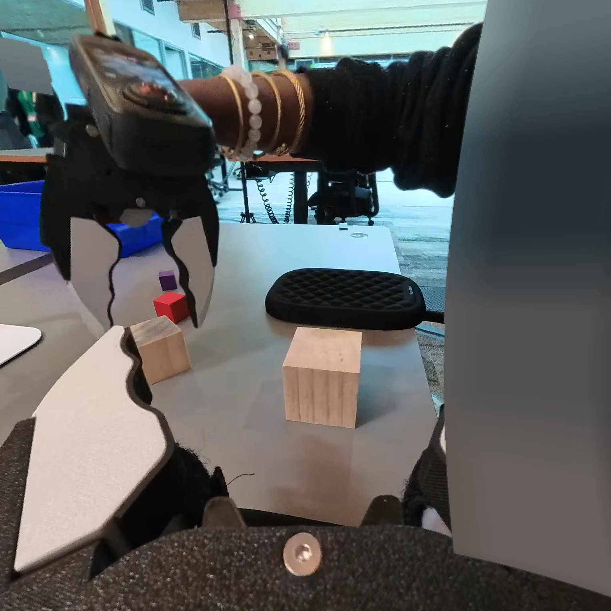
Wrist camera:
Query: From where the camera is, is the spot at pixel (x=82, y=242) the more distant one compared to the spot at pixel (x=373, y=237)?
(A) Yes
(B) No
Result: (B)
Query: Next, the distance between the spot at pixel (x=185, y=135) and the spot at pixel (x=429, y=334).
(A) 549.2 cm
(B) 297.0 cm
(C) 1015.8 cm
(D) 160.6 cm
Result: (D)
Query: Is the spot at pixel (x=249, y=351) out past 40 cm from the camera?
(A) Yes
(B) No
Result: (B)
Query: What's the distance to the spot at pixel (x=248, y=168) from the camera position?
(A) 200.8 cm
(B) 115.4 cm
Result: (A)
Query: What's the z-distance of the spot at pixel (x=185, y=135) from the camera?
(A) 26.2 cm
(B) 13.9 cm
(C) 49.6 cm
Result: (B)
Query: depth of the spot at pixel (x=316, y=441)
(A) 10.5 cm
(B) 5.2 cm
(C) 43.0 cm
(D) 21.3 cm
Result: (D)
